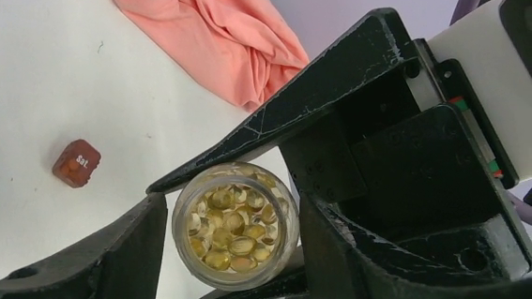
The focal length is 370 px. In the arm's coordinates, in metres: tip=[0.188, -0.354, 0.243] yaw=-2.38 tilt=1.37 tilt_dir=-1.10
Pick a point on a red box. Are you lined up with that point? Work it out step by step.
Red box: at (74, 168)
Going straight down, the gripper lands at: (231, 201)
Error right in the picture ~ 0.047 m (as if seen from straight overhead; perspective puts the point's pixel left of the landing spot)
Error up in the picture ~ 0.066 m
Picture right, in the arm's axes = (cos(yaw), sin(yaw)) = (cos(-2.38), sin(-2.38)) = (-0.724, -0.690)
Picture up, in the arm's axes = (-sin(yaw), cos(yaw)) = (0.690, -0.724)
Move = error right * picture right + error up * picture up = 0.047 * (-0.724, -0.690) + 0.066 * (0.690, -0.724) = (0.012, -0.080) m
Goal = tip + move = (0.188, -0.354) + (0.012, -0.080) = (0.200, -0.434) m
Distance to move = sqrt(0.012**2 + (-0.080)**2) = 0.081 m
Lined up (within 0.02 m)? 0.081 >= 0.02, so no
